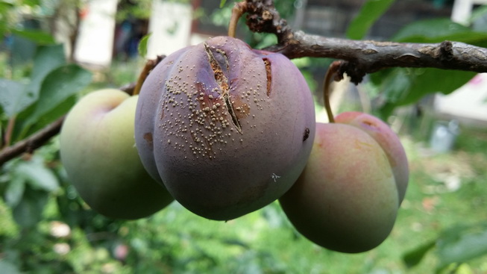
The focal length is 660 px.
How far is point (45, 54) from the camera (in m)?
0.249
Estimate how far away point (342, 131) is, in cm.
18.5
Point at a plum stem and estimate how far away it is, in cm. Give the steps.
Position in the image: (327, 85)
Opposite edges: (328, 120), (333, 61)
Span in the image = √((333 - 328)² + (120 - 61)²) = 59 px
Physical span ≈ 1.8 cm
Depth = focal length · physical span / span in the image = 660 · 1.8 / 59 = 20.1 cm
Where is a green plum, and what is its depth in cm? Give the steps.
Position in the image: (348, 187)
Opposite edges: (326, 246), (374, 118)
Span in the image = √((374 - 326)² + (246 - 118)²) = 137 px
Physical span ≈ 3.7 cm
Depth = focal length · physical span / span in the image = 660 · 3.7 / 137 = 17.8 cm
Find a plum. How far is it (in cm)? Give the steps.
Position in the image: (224, 126)
Opposite edges: (136, 117), (314, 135)
Span in the image = √((314 - 136)² + (135 - 117)²) = 179 px
Physical span ≈ 4.2 cm
Depth = focal length · physical span / span in the image = 660 · 4.2 / 179 = 15.5 cm
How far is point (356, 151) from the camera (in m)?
0.181
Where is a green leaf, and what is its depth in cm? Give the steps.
Position in the image: (416, 84)
Opposite edges: (379, 89), (474, 75)
Span in the image = √((474 - 379)² + (89 - 75)²) = 96 px
Physical span ≈ 3.7 cm
Depth = focal length · physical span / span in the image = 660 · 3.7 / 96 = 25.4 cm
